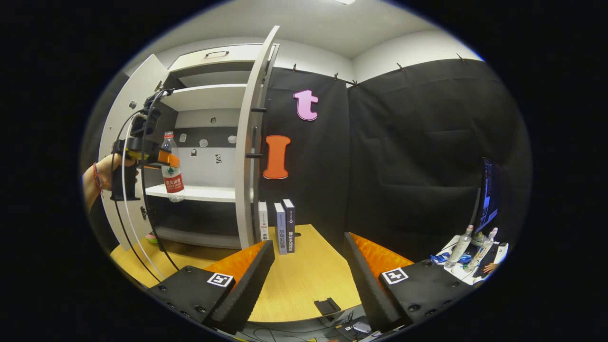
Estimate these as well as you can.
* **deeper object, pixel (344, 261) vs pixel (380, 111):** pixel (380, 111)
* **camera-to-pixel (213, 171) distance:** 0.662 m
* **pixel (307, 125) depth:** 0.959 m
